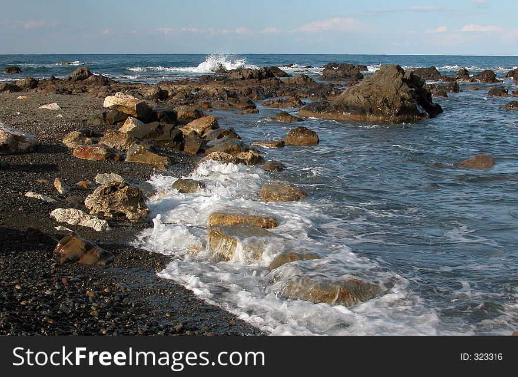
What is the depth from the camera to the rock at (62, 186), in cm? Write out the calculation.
Edge pixels: (54, 179), (67, 193)
Real size across the line of sight ≈ 33.8 cm
Apparent size = √((67 − 54)² + (193 − 179)²) = 19 px
Focal length ≈ 500 px
Depth = focal length × real size / apparent size = 500 × 33.8 / 19 = 889.5 cm
